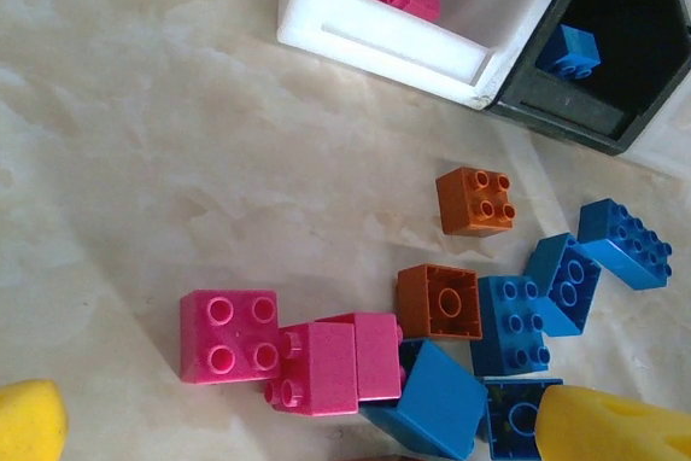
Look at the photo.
**Question:** Turned a quarter turn clockwise, would the blue brick at <438, 412> sit above the pink brick at <228, 336> in the picture?
**Answer:** no

**Question:** If the pink brick at <228, 336> drifted to the right in the image, would it gain clearance from the blue brick at <438, 412>?
**Answer:** no

